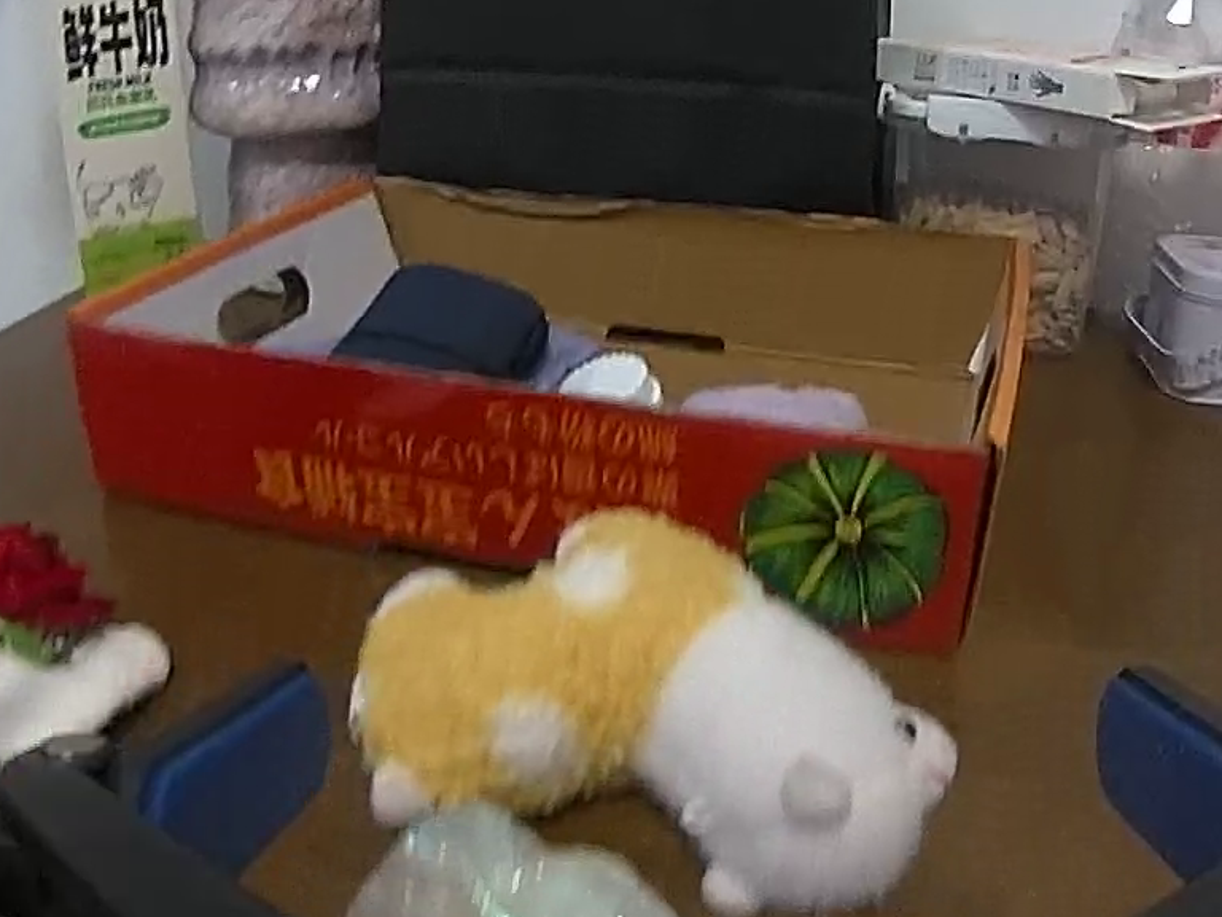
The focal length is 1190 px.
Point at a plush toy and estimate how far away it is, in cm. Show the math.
Location: (638, 658)
Endpoints: (368, 628), (947, 786)
Size in the image = √((947 − 368)² + (786 − 628)²) = 600 px
Physical size ≈ 13.5 cm
Depth = focal length × physical size ÷ size in the image = 1190 × 13.5 ÷ 600 = 26.8 cm
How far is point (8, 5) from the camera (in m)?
0.72
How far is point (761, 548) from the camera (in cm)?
33.7
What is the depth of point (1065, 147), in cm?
52.4
